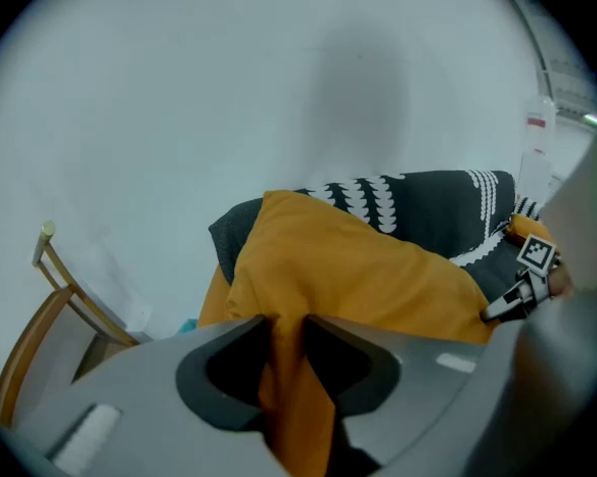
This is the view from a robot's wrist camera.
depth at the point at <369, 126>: 28.6 centimetres
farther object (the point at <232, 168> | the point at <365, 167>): the point at <365, 167>
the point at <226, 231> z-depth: 29.8 centimetres
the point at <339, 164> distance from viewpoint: 31.9 centimetres
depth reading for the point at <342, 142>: 29.7 centimetres
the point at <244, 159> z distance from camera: 28.0 centimetres
